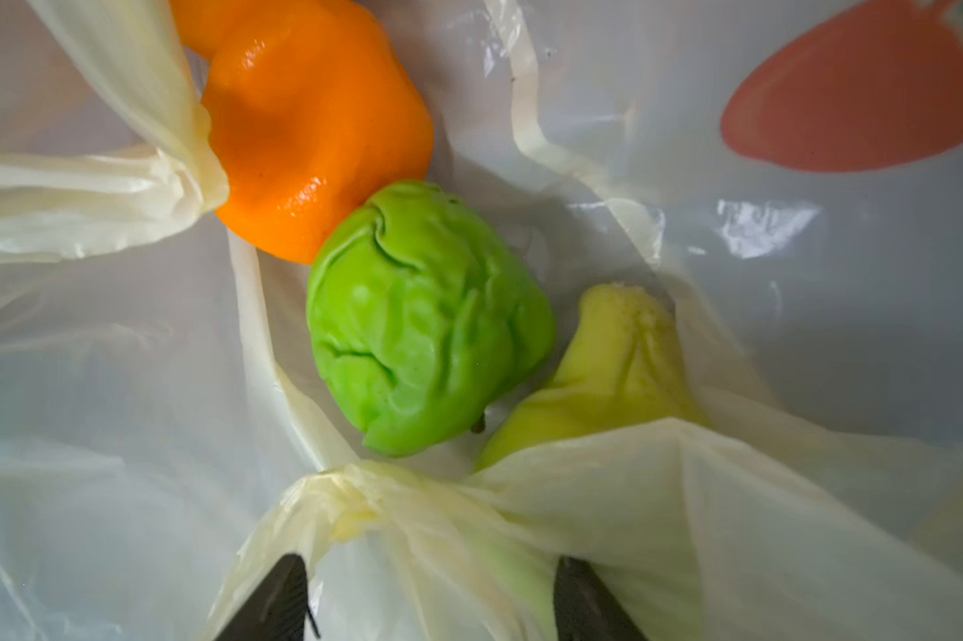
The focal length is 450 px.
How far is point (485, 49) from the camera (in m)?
0.141
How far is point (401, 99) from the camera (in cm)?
13.1
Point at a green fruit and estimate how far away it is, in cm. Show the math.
Location: (429, 309)
Opposite edges: (335, 231), (487, 403)
Size in the image = √((487 − 335)² + (403 − 231)²) = 230 px
True size ≈ 5.7 cm
Depth = focal length × true size / size in the image = 450 × 5.7 / 230 = 11.2 cm
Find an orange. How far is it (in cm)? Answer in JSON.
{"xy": [314, 102], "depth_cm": 12.4}
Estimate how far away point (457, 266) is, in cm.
10.9
